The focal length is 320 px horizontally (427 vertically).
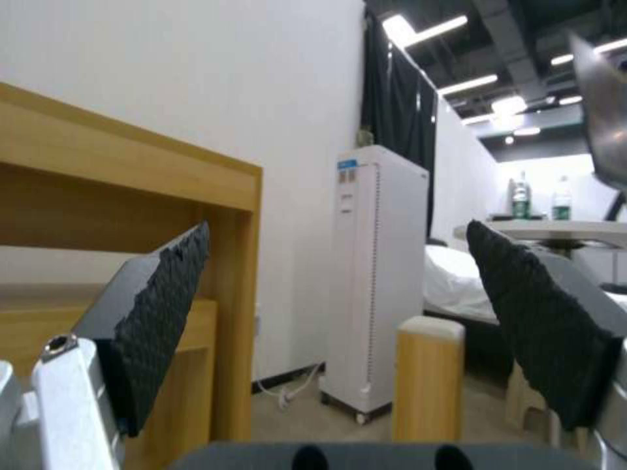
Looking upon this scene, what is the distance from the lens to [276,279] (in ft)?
5.682

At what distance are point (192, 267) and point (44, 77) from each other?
1.302 m

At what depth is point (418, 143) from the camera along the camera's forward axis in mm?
2822

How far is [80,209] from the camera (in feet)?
2.728

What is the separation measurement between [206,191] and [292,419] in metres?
0.987

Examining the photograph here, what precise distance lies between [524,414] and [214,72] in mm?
1843

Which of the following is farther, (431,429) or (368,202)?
(368,202)

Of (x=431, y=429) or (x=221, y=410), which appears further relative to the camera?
(x=431, y=429)

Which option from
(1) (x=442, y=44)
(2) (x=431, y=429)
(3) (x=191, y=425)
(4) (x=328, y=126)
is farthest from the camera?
(1) (x=442, y=44)

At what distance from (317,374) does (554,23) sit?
17.388 feet

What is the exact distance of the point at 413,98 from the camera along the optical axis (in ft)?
8.985

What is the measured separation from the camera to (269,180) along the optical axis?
1.685 m

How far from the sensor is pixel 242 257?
0.831 meters

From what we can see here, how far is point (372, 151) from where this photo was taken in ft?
4.783

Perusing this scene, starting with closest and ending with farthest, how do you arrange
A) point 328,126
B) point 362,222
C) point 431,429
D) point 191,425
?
point 191,425
point 431,429
point 362,222
point 328,126

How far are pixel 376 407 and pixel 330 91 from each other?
1.423 meters

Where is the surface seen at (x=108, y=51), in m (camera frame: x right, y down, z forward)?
(-0.755, -0.498, 1.151)

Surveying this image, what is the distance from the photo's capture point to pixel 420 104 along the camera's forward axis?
285.3 centimetres

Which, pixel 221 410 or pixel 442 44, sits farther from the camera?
pixel 442 44

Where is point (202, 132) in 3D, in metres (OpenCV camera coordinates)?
(-0.501, -0.336, 1.415)

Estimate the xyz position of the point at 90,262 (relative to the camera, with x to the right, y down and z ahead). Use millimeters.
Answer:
(-792, 81, 1111)

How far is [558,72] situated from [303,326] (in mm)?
5877

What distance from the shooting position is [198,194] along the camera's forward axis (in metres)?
0.720
